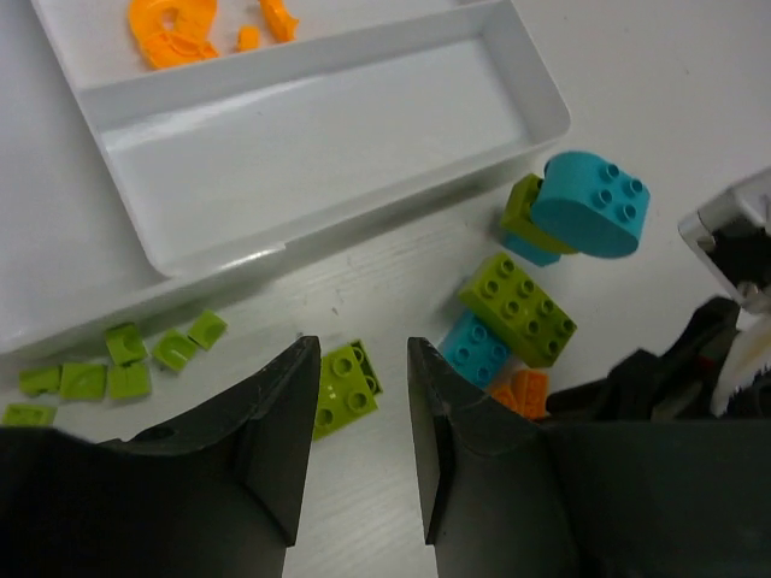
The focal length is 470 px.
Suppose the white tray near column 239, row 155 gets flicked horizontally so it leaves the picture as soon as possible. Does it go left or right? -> Left
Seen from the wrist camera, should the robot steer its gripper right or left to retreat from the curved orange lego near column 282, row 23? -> Right
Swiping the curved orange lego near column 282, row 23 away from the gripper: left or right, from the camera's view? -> Left
